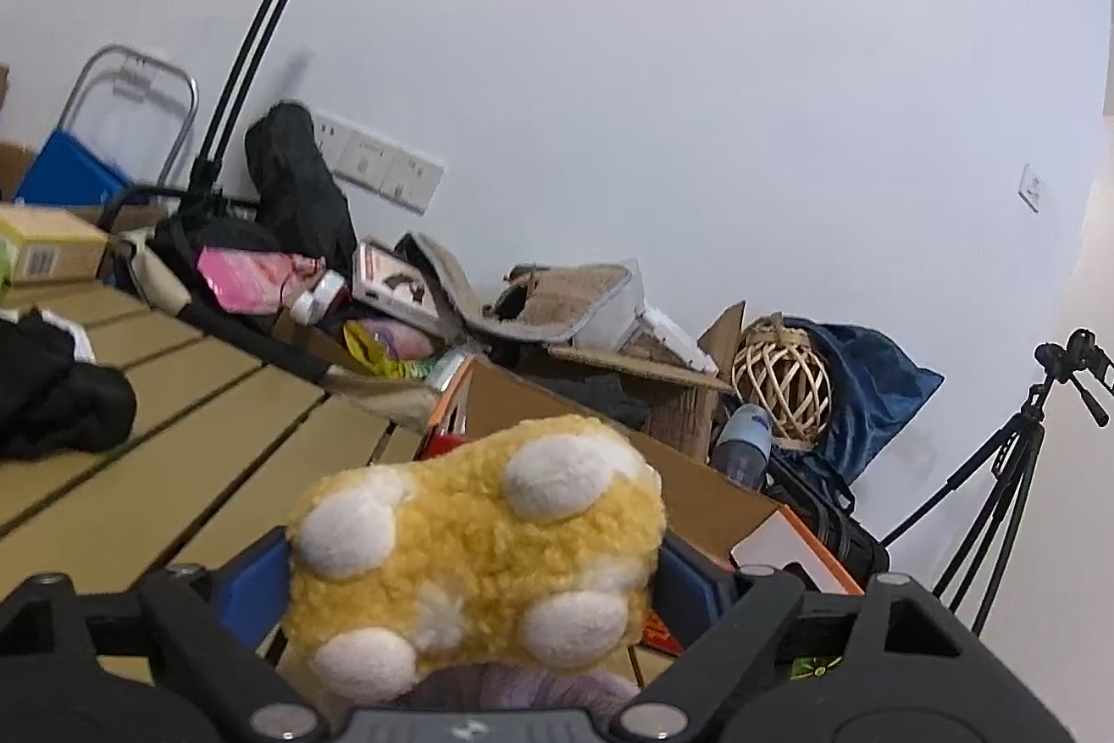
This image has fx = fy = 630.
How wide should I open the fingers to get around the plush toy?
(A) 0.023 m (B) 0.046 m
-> (B)
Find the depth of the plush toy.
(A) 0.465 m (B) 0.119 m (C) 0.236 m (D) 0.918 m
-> (B)
